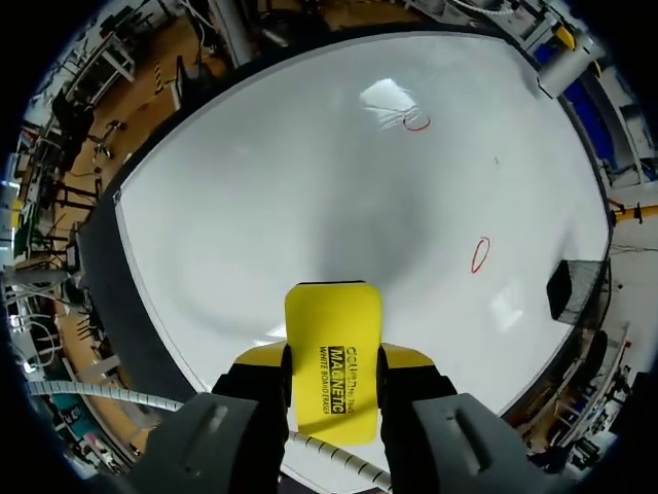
Input: please estimate depth for the yellow eraser near x=331, y=329
Measure in inches. Format: JSON
Output: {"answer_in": 3.7}
Input: What's the camera's distance to the spot at x=494, y=337? Measure in inches. Format: JSON
Output: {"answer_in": 7.3}
Input: Has the spot at x=384, y=292 got more than 4.2 in of space between it and the camera? Format: JSON
Output: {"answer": true}
Input: What is the distance between the camera and the spot at x=288, y=310? Measure in inches. Format: JSON
Output: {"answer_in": 3.7}
Input: Where along the depth axis is the spot at x=497, y=319, counting from the camera? Measure in inches. Format: JSON
Output: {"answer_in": 7.4}
